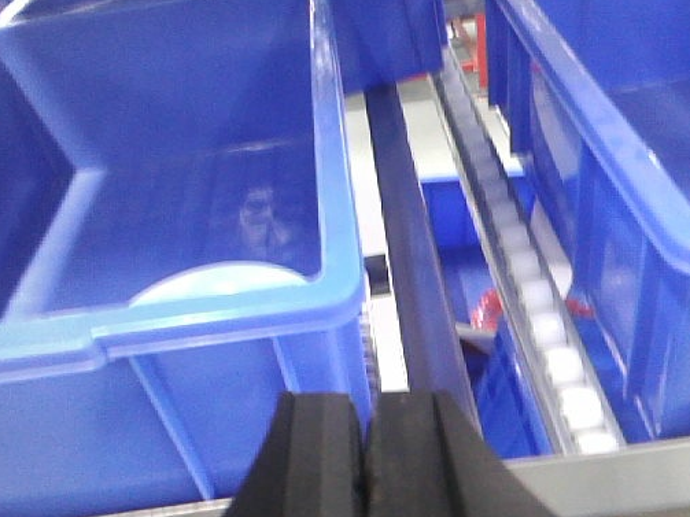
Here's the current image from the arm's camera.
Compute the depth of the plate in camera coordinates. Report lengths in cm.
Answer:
The plate lies at roughly 49.7 cm from the camera.
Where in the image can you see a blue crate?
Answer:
(168, 321)
